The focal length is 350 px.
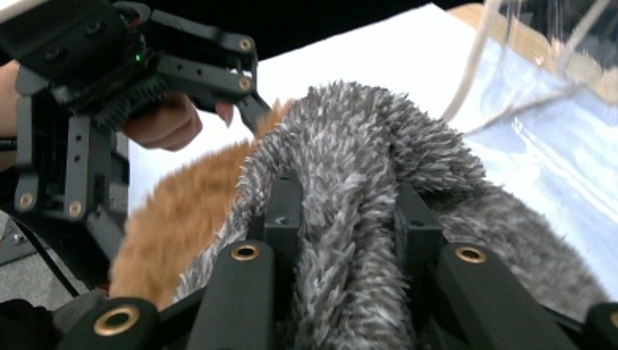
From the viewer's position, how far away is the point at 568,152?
0.331 m

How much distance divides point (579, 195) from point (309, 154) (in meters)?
0.311

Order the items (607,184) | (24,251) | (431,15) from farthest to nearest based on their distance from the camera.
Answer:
(24,251) > (431,15) > (607,184)

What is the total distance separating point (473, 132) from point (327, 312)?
1.159 ft

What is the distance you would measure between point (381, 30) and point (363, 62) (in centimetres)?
9.3

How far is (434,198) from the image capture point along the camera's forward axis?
10.5 centimetres

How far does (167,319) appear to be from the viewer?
6.2 centimetres

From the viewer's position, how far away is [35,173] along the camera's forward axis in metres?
0.156

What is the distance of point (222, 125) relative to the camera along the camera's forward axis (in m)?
0.434

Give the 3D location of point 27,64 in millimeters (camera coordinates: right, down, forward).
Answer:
(-121, -48, 145)

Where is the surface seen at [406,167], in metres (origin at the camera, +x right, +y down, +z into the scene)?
(0.028, -0.002, 0.099)

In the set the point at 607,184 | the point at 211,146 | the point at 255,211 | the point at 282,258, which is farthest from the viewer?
the point at 211,146

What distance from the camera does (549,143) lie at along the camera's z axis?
34.2 cm

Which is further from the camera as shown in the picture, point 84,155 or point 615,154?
point 615,154

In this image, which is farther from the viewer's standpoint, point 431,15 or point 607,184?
point 431,15

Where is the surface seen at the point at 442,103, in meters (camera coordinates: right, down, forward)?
(0.157, -0.084, 0.404)

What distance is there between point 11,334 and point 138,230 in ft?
0.879

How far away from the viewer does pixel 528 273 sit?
0.284 ft

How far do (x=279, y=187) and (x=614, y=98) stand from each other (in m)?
0.443

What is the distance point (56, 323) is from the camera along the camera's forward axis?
1.203ft

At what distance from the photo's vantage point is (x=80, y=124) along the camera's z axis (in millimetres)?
165

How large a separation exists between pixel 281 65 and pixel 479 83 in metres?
0.268
